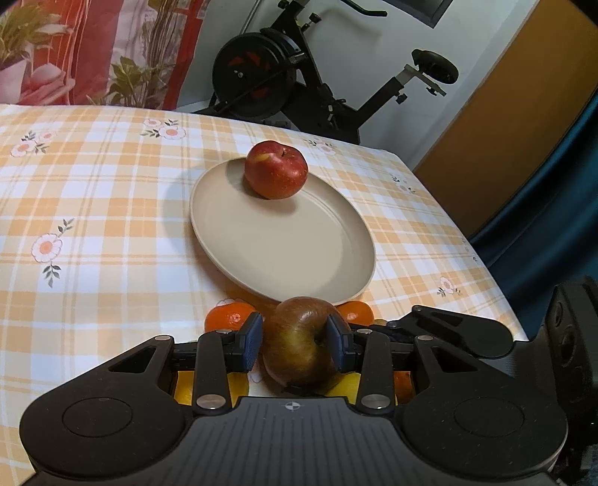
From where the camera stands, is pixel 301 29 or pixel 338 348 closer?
pixel 338 348

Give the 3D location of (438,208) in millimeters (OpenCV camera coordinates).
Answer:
(314, -96, 539)

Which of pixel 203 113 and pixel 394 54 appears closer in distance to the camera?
pixel 394 54

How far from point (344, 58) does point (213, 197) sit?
1.36 meters

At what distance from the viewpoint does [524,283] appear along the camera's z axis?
54.0 centimetres

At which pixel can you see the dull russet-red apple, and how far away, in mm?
(297,342), 155 mm

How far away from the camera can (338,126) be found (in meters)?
1.19

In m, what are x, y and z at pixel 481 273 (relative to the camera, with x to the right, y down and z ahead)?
(0.368, 0.038, 0.452)

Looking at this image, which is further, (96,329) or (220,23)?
(220,23)

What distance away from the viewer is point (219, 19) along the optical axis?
1023 millimetres

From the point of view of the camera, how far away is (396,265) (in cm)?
34.5

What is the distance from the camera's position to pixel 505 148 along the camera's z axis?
0.64 metres

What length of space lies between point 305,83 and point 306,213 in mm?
1072

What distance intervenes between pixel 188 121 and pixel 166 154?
10.5 centimetres

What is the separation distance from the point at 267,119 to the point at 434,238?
130.5 centimetres

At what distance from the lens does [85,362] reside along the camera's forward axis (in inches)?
5.48

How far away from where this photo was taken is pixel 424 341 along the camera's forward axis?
9.0 centimetres

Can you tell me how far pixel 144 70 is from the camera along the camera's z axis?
600mm

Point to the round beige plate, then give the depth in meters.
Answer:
[284,243], 0.282 meters
